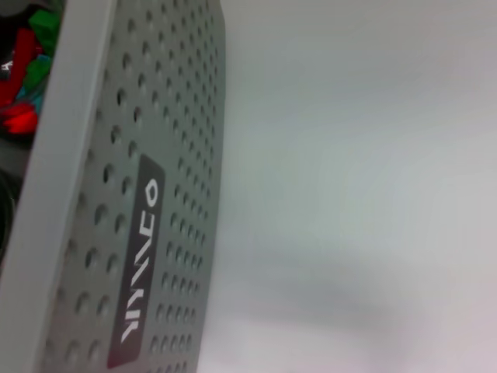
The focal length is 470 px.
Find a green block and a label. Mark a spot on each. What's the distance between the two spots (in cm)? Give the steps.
Green block: pixel (39, 69), depth ≈ 24.6 cm
Label: pixel (130, 320), depth ≈ 13.2 cm
Gap in the image plane ≈ 12.3 cm
Depth gap = 24.6 − 13.2 = 11.4 cm
Straight-line distance = √(gap in the image plane² + depth gap²) = √(12.3² + 11.4²) = 16.8 cm
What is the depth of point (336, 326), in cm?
21.7
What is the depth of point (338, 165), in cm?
23.9
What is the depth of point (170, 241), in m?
0.161
